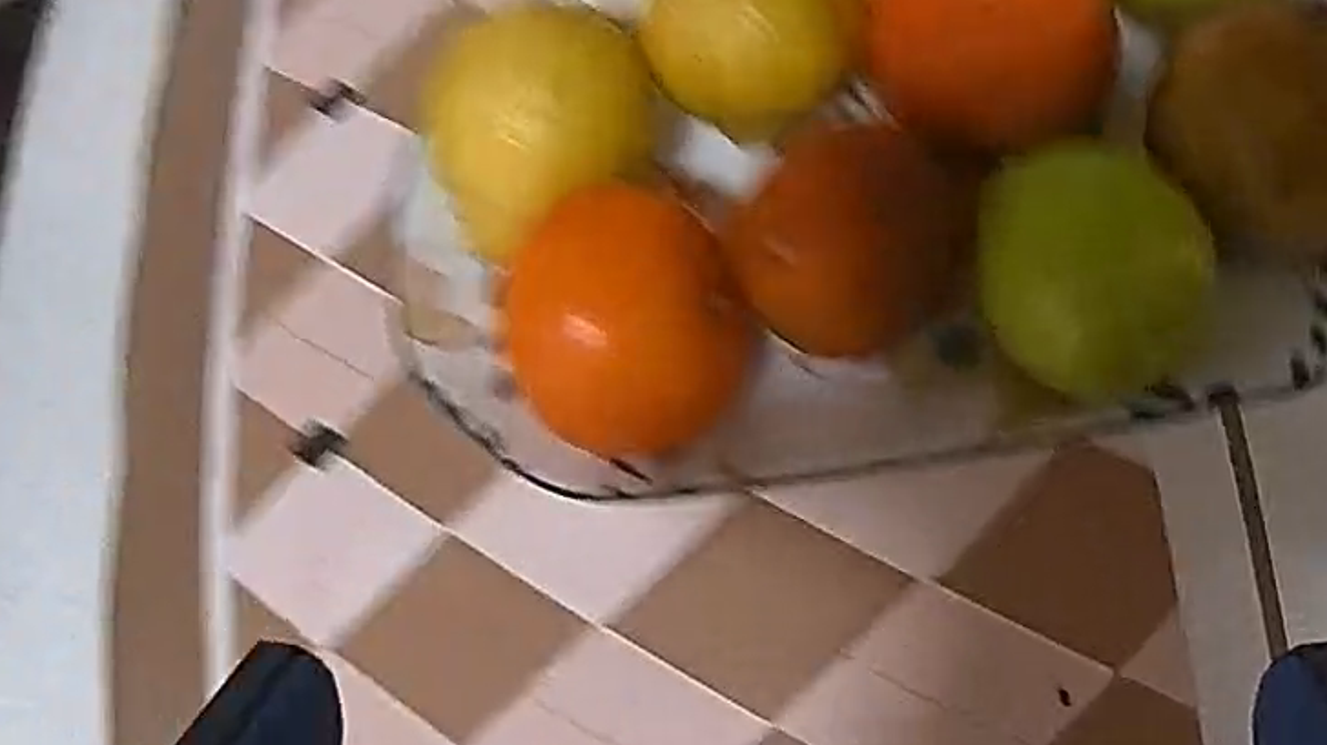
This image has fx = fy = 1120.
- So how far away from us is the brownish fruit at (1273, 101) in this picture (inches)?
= 8.7
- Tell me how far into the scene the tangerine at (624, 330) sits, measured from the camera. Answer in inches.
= 9.3
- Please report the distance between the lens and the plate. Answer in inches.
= 9.9
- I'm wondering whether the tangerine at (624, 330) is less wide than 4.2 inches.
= yes
